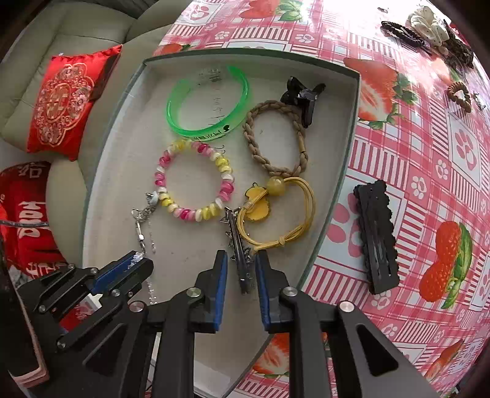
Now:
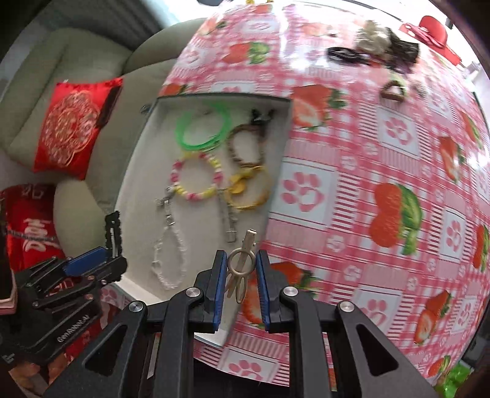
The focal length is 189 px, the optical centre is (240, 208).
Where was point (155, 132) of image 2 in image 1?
[141, 106]
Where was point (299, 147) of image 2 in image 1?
[361, 152]
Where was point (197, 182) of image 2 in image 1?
[195, 191]
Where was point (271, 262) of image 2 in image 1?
hidden
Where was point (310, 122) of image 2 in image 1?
[374, 114]
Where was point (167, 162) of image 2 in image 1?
[153, 153]
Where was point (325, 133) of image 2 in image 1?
[393, 135]
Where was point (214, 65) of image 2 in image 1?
[229, 20]
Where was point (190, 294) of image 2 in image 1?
on the gripper
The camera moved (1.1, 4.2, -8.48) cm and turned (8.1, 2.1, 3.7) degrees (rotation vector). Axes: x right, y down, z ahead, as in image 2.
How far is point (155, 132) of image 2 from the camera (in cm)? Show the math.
In image 1: (141, 106)
Lens distortion: too large to triangulate
Depth ≈ 26.2 cm
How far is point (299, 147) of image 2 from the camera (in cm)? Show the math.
In image 1: (361, 152)
Lens distortion: too large to triangulate
Depth ≈ 20.8 cm
